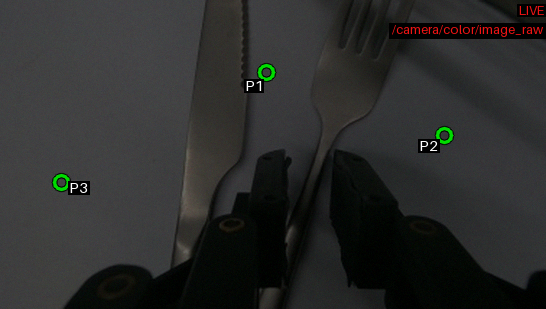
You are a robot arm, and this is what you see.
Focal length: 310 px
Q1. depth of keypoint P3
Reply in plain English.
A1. Around 123 millimetres.

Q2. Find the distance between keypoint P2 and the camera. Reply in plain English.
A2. Looks like 105 millimetres.

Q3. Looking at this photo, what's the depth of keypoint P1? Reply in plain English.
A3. It's about 112 millimetres away.

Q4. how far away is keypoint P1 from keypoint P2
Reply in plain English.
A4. It's about 65 millimetres.

